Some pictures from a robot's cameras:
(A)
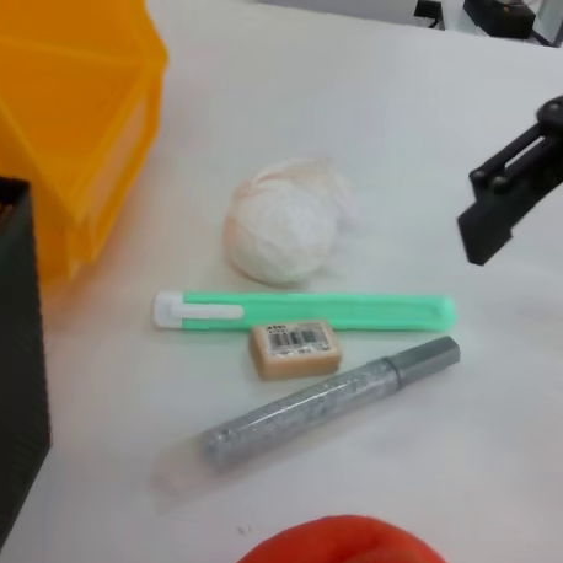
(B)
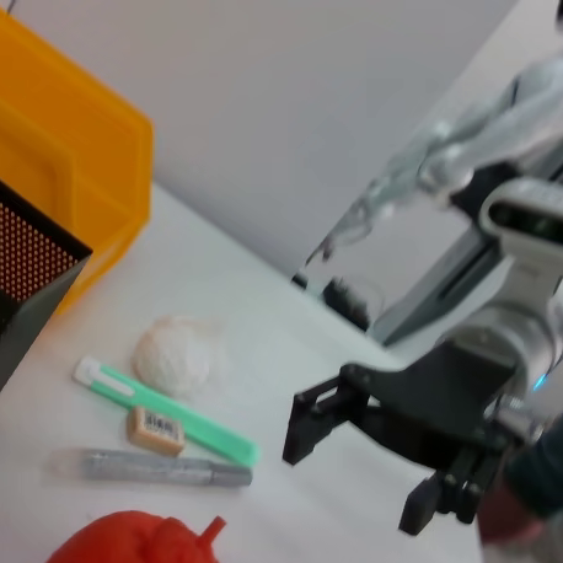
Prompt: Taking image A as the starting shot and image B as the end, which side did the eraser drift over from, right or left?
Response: right

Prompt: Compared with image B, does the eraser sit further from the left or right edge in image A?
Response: left

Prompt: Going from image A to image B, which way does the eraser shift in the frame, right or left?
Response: left

